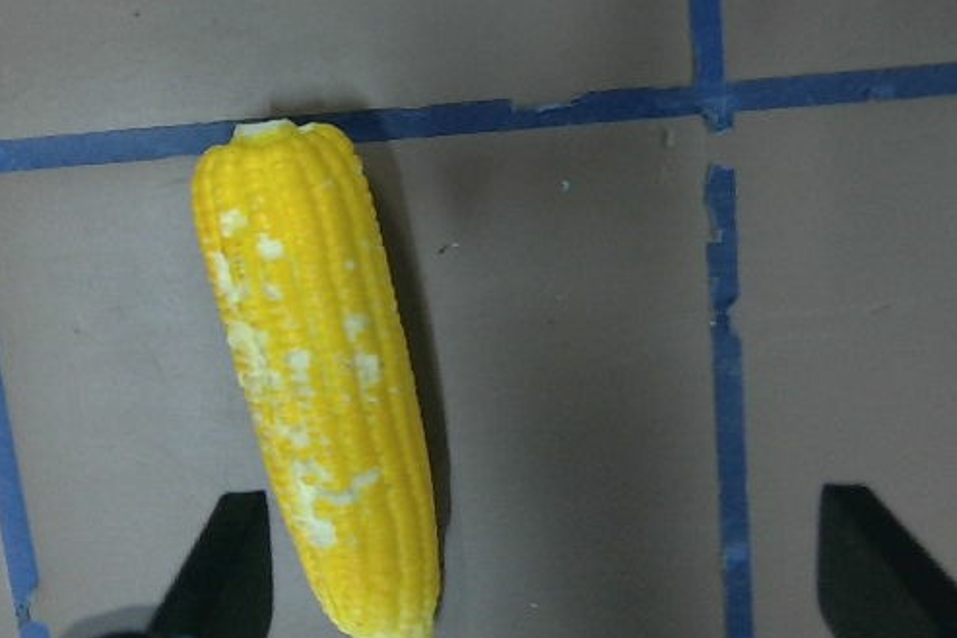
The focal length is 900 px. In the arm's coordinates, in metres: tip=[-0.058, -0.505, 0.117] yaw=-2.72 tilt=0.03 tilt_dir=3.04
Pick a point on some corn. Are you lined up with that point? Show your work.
Corn: at (317, 379)
Where the gripper would land: (496, 310)
Gap right in the image: about -0.052 m
Gap up in the image: about -0.005 m
Image right, in the arm's axes = (cos(yaw), sin(yaw)) = (cos(-2.72), sin(-2.72)) = (-0.912, -0.409)
Image up, in the arm's axes = (-sin(yaw), cos(yaw)) = (0.409, -0.912)
Move = gap right * image right + gap up * image up = -0.052 * (-0.912, -0.409) + (-0.005) * (0.409, -0.912) = (0.045, 0.026) m
New position = tip + move = (-0.058, -0.505) + (0.045, 0.026) = (-0.013, -0.479) m
Length of the move = sqrt(0.045^2 + 0.026^2) = 0.052 m
Lined up (within 0.02 m)? 0.052 >= 0.02, so no
